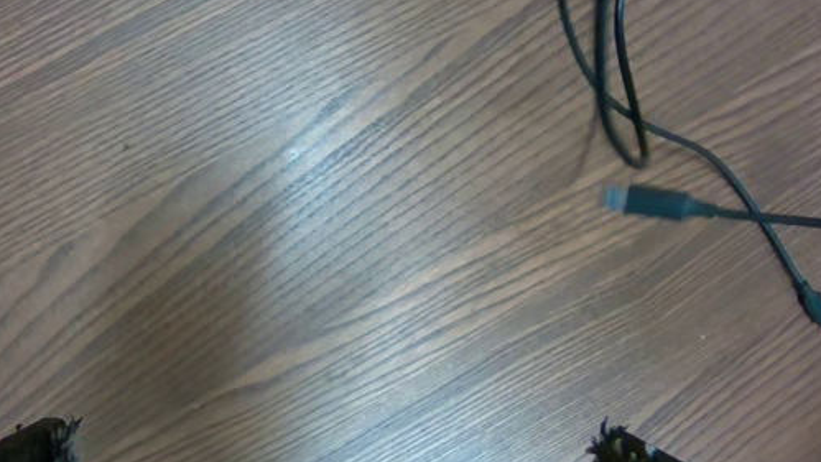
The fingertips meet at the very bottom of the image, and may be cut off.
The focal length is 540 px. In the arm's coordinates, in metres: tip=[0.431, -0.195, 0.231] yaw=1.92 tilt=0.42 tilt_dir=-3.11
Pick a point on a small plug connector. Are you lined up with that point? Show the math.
Small plug connector: pixel (820, 311)
Spot straight below the gripper: (284, 297)
Error right in the picture ≈ 0.379 m
Error up in the picture ≈ -0.012 m
Picture right, in the arm's axes = (cos(yaw), sin(yaw)) = (cos(1.92), sin(1.92)) = (-0.342, 0.940)
Picture up, in the arm's axes = (-sin(yaw), cos(yaw)) = (-0.940, -0.342)
Move = error right × picture right + error up × picture up = 0.379 × (-0.342, 0.940) + (-0.012) × (-0.940, -0.342) = (-0.118, 0.360) m
New position = tip + move = (0.431, -0.195) + (-0.118, 0.360) = (0.313, 0.165) m
Distance to move = √((-0.118)² + 0.360²) = 0.379 m
Lined up (within 0.02 m)? 0.379 ≥ 0.02, so no
